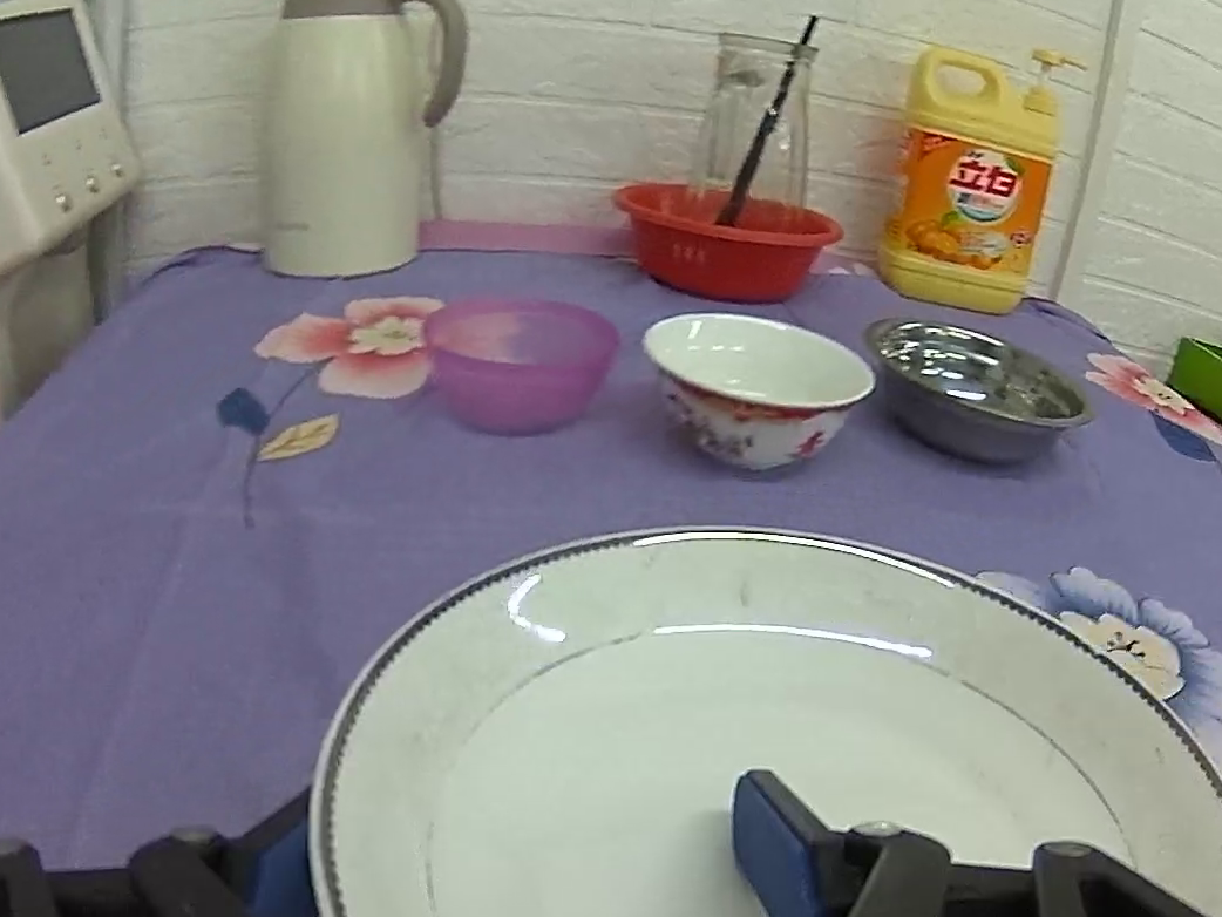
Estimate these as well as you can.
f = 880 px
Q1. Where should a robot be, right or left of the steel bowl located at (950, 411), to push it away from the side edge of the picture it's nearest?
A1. right

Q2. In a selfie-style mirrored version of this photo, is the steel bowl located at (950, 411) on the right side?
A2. no

